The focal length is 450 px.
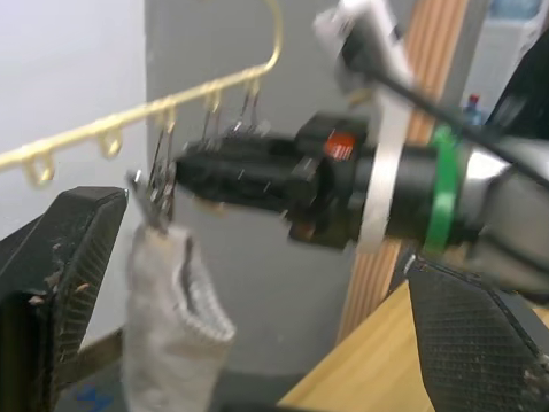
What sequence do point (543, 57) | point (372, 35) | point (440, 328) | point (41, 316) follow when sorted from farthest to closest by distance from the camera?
point (543, 57), point (372, 35), point (440, 328), point (41, 316)

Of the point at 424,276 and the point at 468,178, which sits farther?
the point at 468,178

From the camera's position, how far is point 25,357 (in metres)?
0.063

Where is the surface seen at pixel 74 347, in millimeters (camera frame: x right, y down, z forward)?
(-33, 23, 71)

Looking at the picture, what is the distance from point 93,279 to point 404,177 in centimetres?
16.2

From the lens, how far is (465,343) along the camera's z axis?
8.4 centimetres

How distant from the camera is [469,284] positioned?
3.49 inches

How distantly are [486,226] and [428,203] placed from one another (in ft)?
0.089

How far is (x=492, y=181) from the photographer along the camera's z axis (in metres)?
0.203

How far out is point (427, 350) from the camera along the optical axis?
97 millimetres

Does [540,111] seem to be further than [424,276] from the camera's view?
Yes

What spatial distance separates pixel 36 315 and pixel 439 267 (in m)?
0.080

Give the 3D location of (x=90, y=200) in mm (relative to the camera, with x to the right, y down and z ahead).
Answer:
(-34, -1, 80)

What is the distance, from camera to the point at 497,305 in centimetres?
8.0

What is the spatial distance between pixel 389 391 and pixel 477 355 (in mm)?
356

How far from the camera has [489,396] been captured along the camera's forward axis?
7.7cm

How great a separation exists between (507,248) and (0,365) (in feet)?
0.666

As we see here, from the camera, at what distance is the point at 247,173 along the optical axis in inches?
8.16

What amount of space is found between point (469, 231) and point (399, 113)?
0.206 feet

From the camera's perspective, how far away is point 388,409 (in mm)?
384

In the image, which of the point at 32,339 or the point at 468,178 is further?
the point at 468,178

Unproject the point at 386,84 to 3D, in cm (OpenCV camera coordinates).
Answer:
(4.5, -4.9, 18.8)

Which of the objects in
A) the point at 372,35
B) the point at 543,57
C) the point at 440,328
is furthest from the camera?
the point at 543,57
